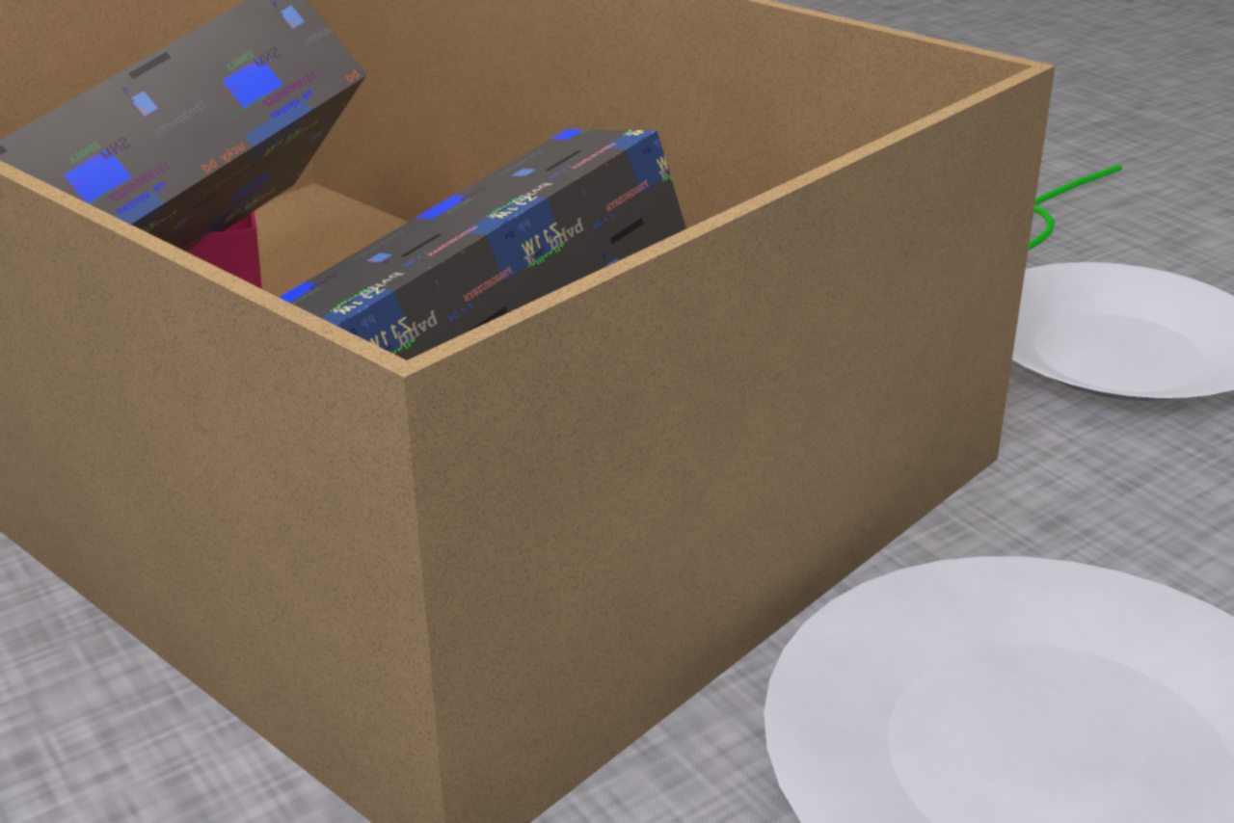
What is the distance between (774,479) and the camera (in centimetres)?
64.1

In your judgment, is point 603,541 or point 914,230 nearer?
point 603,541

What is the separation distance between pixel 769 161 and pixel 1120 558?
11.22 inches

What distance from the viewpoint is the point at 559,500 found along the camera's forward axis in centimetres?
53.1

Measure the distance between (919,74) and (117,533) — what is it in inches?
17.39

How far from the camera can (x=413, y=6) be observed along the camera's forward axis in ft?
3.260

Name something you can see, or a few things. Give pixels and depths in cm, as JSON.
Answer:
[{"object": "plate", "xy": [1126, 331], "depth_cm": 93.5}]

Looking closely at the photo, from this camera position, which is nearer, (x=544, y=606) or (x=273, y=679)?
(x=544, y=606)

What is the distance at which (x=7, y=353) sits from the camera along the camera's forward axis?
2.176 feet

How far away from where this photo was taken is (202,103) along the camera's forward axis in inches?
28.94

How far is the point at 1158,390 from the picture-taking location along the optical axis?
871 mm

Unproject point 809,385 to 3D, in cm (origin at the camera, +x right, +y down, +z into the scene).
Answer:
(8.2, -1.1, 63.5)

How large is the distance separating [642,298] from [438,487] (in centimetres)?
10.3

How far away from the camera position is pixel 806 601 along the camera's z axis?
0.703 meters

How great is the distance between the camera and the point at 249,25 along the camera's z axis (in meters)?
0.757

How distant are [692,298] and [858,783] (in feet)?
0.677

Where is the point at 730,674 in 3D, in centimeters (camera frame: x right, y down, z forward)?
(5.0, 11.7, 66.6)

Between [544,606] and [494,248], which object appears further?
[494,248]
